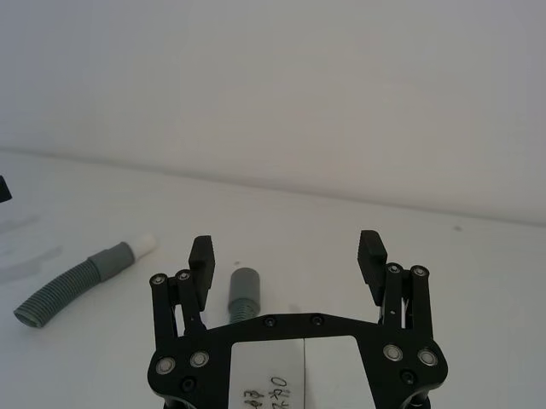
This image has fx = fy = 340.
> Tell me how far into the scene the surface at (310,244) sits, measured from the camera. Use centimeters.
38.5
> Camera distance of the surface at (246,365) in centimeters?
10.2
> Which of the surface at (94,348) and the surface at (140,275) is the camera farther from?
surface at (140,275)
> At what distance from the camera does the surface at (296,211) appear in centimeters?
43.7
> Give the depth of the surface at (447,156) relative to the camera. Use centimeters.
41.2
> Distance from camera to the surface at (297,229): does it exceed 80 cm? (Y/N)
N
